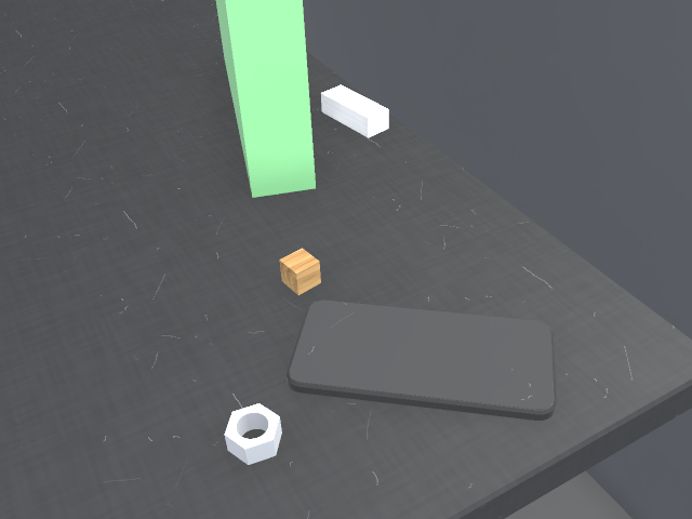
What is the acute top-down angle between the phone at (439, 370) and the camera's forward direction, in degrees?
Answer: 78
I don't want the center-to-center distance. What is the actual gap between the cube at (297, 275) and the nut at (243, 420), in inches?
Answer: 4
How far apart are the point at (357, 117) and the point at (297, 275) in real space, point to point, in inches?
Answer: 8
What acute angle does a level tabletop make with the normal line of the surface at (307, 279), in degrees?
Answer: 0
